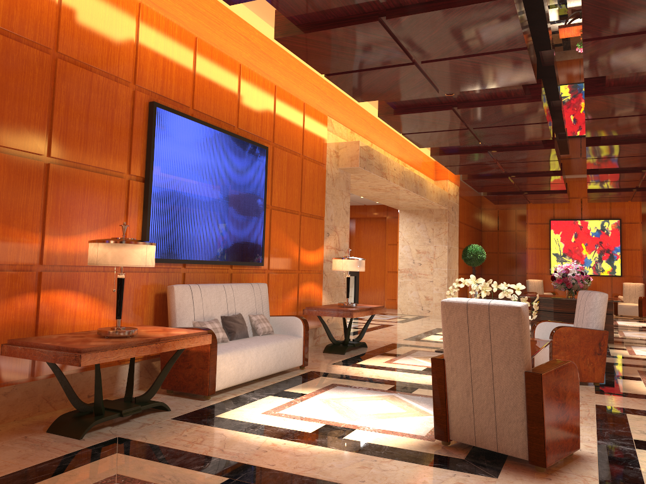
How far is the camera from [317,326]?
26.9 ft

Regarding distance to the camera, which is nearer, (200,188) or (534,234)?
(200,188)

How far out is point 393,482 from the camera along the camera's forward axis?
298 centimetres

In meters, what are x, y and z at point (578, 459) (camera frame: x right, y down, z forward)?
(1.57, 1.48, 3.43)

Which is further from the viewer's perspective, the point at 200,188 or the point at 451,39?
the point at 200,188

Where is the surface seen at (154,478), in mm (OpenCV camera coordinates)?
(-887, 1359, 2938)

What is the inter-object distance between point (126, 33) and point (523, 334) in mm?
3983

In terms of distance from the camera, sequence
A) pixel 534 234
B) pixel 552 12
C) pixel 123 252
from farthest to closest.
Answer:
pixel 534 234, pixel 552 12, pixel 123 252

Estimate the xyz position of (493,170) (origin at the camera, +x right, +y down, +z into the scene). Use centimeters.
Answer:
(359, -104, 1176)

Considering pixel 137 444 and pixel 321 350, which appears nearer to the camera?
pixel 137 444

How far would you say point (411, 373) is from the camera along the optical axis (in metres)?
6.15

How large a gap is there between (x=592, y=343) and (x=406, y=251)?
29.6ft

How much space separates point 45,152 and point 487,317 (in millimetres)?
3303

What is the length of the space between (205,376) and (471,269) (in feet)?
50.5

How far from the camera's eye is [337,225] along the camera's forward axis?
894 centimetres

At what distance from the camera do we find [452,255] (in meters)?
14.8

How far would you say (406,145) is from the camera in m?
12.3

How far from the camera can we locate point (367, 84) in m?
6.52

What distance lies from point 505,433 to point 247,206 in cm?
392

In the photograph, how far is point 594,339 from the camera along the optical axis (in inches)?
226

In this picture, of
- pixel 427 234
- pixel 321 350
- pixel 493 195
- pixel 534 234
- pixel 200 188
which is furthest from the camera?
pixel 534 234

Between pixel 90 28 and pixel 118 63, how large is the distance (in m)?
0.36

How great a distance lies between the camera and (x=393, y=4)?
4741mm
